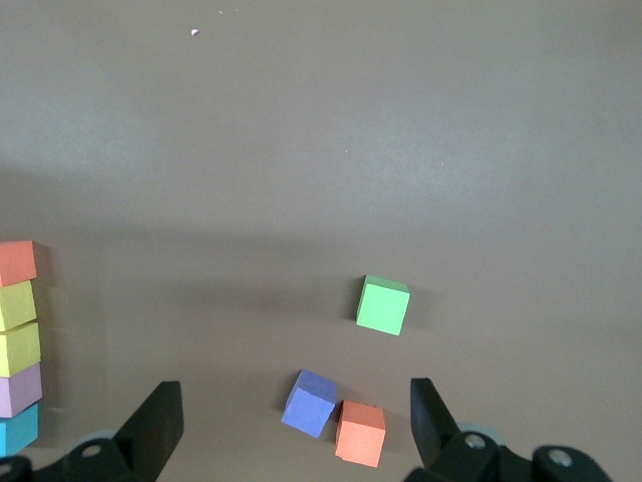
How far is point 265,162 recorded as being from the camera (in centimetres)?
55.9

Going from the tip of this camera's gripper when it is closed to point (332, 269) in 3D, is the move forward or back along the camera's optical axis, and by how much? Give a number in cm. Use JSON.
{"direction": "forward", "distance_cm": 41.0}

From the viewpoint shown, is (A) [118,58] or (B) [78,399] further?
(B) [78,399]

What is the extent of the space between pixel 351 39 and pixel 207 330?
0.473 metres

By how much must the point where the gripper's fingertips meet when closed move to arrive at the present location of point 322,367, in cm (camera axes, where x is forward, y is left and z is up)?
(43.0, -1.0, -13.1)

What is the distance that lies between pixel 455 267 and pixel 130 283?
0.490m

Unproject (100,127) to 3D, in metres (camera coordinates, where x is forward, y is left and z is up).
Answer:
(0.563, 0.325, 0.169)

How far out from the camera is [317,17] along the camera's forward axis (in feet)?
1.737

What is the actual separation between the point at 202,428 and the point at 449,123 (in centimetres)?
60.0

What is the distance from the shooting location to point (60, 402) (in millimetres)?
627

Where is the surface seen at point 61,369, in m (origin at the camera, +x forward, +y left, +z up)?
(0.618, 0.421, -0.203)

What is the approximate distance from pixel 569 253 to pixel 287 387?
0.462m

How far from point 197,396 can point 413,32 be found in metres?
0.626

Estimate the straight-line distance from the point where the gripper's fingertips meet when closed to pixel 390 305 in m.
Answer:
0.371

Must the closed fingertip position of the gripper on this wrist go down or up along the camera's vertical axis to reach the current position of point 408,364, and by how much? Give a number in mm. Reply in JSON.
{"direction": "down", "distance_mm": 124}

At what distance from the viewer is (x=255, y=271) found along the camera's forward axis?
22.82 inches

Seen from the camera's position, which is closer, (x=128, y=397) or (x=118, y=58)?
(x=118, y=58)

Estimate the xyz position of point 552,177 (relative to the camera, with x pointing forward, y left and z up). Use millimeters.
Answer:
(542, -322, 92)

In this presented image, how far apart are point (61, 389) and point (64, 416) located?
47mm

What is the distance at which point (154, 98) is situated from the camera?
1.818 ft

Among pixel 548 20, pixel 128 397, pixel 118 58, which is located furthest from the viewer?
pixel 128 397

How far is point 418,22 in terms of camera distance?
524 mm

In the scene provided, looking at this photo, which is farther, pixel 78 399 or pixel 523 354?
pixel 78 399

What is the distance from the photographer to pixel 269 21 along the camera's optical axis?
1.750 ft

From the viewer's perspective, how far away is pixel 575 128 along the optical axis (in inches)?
20.95

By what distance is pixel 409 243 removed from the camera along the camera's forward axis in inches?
22.20

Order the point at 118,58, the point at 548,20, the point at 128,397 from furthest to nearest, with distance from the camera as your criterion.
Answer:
the point at 128,397
the point at 118,58
the point at 548,20
